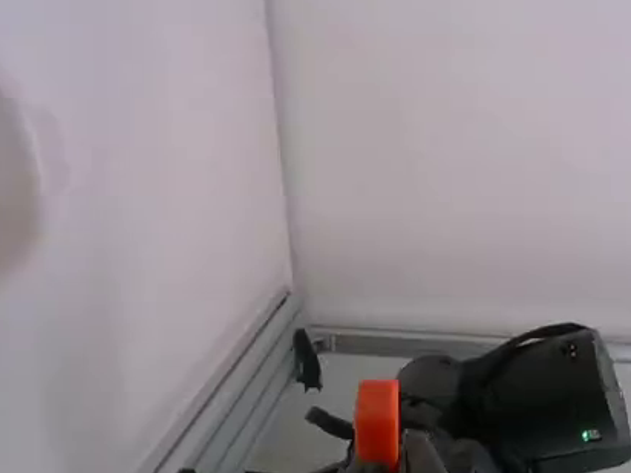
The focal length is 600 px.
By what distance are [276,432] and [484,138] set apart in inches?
21.01

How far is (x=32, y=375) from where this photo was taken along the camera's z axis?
1.552ft

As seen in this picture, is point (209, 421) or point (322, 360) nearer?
point (209, 421)

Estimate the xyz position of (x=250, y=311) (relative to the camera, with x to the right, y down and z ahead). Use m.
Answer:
(-0.091, 0.107, 0.869)

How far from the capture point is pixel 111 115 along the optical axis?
55.6cm

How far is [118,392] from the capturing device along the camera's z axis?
0.574 m

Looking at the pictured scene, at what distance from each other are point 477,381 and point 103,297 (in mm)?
373

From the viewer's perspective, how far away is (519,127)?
0.856 meters

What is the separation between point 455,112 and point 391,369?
430 millimetres

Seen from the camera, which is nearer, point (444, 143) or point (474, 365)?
point (474, 365)

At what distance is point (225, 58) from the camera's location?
30.46 inches

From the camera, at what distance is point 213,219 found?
750 mm

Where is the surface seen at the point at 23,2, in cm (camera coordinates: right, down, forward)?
(-20.7, -16.7, 45.7)

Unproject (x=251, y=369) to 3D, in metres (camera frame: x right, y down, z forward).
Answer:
(-0.081, 0.174, 0.792)

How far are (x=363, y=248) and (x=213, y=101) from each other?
1.185 feet

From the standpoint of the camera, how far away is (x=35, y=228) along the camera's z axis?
1.367 feet

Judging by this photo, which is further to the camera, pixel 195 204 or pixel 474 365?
pixel 195 204

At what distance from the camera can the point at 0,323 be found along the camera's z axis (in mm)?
444

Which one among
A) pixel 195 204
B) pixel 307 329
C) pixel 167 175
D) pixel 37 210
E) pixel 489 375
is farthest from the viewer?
pixel 307 329

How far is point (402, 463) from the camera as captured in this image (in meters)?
0.084

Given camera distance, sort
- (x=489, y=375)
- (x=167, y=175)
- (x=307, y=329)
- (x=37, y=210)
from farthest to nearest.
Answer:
1. (x=307, y=329)
2. (x=167, y=175)
3. (x=37, y=210)
4. (x=489, y=375)

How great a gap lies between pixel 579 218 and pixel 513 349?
666 millimetres

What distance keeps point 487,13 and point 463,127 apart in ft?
0.536
